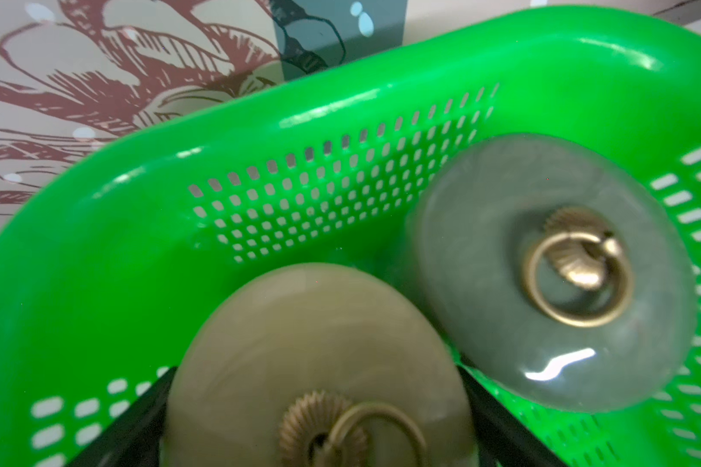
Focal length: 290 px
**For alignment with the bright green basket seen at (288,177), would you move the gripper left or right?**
Left.

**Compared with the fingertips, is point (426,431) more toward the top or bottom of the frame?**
Bottom.

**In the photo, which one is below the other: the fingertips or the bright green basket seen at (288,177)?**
The fingertips.

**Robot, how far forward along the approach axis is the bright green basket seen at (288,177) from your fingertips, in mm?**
47 mm.

